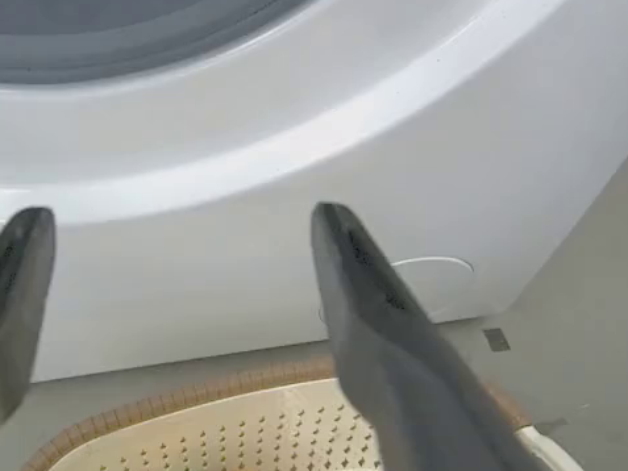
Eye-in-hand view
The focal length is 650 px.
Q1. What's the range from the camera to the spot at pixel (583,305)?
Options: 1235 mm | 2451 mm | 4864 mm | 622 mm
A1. 622 mm

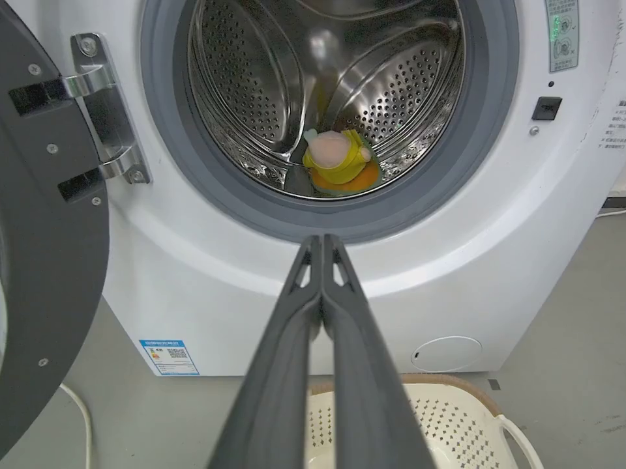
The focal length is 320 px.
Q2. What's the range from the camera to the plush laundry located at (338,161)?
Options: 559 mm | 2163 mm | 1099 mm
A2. 559 mm

